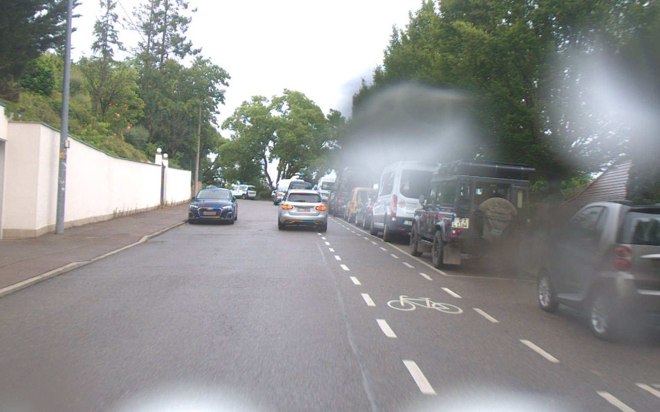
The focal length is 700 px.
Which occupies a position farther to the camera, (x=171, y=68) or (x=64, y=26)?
(x=171, y=68)

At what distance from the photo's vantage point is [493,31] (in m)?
15.9

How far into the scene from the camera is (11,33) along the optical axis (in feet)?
63.4

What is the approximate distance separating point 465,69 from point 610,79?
3765 millimetres

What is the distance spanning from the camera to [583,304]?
873 cm

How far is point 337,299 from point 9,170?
1233 centimetres

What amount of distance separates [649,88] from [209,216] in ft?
58.3

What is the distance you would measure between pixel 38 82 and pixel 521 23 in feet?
69.0

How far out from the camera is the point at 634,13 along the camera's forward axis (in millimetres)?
14242

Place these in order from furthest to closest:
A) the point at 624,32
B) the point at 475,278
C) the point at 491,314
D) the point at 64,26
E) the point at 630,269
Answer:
the point at 64,26, the point at 624,32, the point at 475,278, the point at 491,314, the point at 630,269

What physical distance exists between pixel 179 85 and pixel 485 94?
141 ft

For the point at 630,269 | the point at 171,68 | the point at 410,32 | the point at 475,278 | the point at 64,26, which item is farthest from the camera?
the point at 171,68

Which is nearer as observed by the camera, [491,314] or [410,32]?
[491,314]

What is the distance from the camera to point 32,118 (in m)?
19.4

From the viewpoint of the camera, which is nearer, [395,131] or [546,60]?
[546,60]

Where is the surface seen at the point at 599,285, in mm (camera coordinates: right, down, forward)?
(3174, 897, 8235)

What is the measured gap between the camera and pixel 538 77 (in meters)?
15.6

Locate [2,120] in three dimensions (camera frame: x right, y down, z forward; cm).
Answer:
(-841, -210, 1780)

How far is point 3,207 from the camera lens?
18.1 m

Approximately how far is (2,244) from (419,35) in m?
14.9

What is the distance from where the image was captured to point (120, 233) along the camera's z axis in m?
20.3

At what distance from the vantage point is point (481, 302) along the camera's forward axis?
10.4 meters

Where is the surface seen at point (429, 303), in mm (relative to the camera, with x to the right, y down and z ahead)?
(1388, 1289, 9707)
